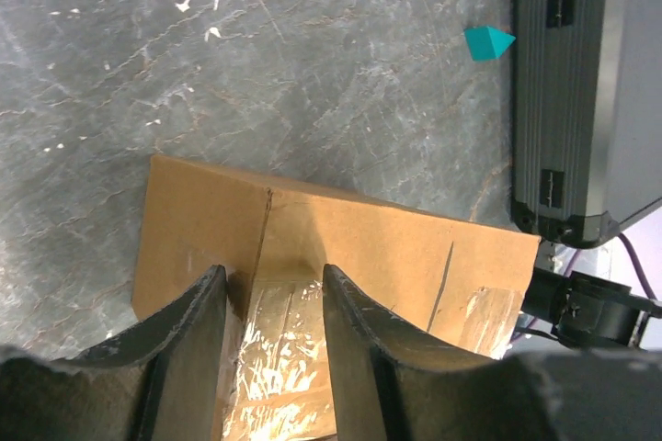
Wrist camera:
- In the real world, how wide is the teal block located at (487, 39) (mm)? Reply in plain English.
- Around 31 mm, I'd say.
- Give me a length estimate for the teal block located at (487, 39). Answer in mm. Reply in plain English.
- I make the teal block located at (487, 39) about 45 mm.
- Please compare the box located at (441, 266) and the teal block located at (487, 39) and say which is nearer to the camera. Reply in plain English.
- I'd say the box.
